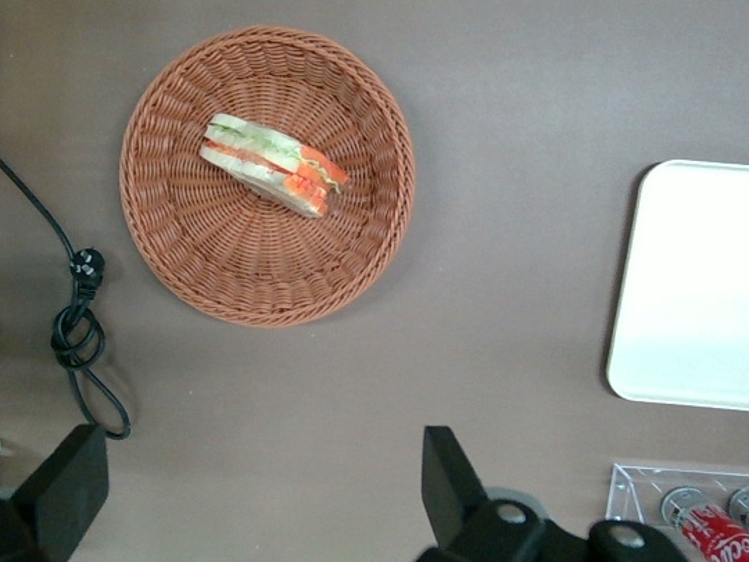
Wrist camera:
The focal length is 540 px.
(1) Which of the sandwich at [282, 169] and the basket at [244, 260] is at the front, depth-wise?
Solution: The closer one is the sandwich.
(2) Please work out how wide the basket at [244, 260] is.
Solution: Best guess: 29.2 centimetres.
